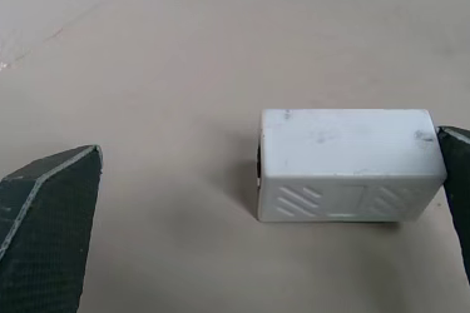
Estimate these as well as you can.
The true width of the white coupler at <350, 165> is 2.5cm.
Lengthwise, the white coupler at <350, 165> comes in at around 3.5cm.
